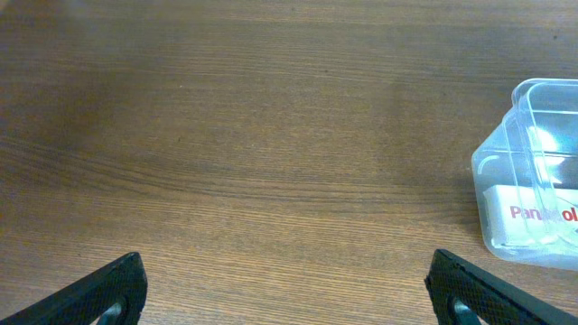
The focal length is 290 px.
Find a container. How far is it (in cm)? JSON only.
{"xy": [525, 159], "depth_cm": 21.2}
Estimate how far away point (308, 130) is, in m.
0.336
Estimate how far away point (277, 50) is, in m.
0.396
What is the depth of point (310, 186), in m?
0.305
